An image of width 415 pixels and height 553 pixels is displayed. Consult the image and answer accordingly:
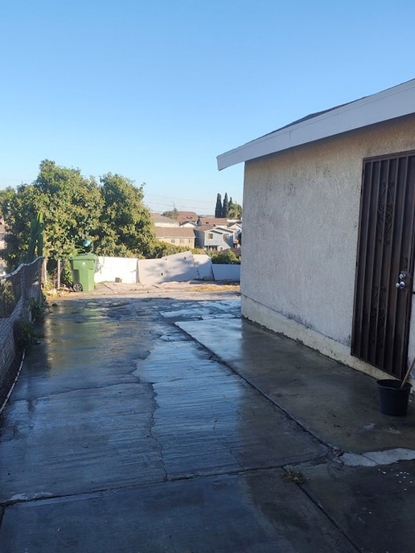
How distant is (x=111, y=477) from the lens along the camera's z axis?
3.19m

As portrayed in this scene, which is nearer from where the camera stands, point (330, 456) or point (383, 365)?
point (330, 456)

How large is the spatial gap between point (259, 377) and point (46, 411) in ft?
7.71

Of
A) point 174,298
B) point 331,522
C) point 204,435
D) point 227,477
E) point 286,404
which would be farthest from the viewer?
point 174,298

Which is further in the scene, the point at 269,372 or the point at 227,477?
the point at 269,372

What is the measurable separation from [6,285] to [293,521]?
513 centimetres

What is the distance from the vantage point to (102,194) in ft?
73.2

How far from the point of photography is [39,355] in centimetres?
669

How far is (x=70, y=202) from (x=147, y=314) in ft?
36.5

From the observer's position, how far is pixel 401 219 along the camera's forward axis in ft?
16.3

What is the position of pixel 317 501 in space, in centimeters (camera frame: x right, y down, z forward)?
(68, 140, 291)

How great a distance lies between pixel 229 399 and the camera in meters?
4.72

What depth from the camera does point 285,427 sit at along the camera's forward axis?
403 cm

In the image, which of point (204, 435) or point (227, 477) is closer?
point (227, 477)

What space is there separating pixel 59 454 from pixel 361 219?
417 centimetres

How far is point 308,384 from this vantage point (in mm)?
5238

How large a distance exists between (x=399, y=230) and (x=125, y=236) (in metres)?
19.0

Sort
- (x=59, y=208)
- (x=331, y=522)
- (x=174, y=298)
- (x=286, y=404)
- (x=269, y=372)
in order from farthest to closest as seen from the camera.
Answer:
(x=59, y=208) → (x=174, y=298) → (x=269, y=372) → (x=286, y=404) → (x=331, y=522)

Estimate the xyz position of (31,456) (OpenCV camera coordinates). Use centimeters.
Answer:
(-131, 134, 352)

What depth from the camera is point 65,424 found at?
411 cm

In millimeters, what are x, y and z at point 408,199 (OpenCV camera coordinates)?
(2065, -785, 4883)

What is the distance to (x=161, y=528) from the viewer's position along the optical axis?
265cm

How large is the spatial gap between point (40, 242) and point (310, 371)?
11.7m
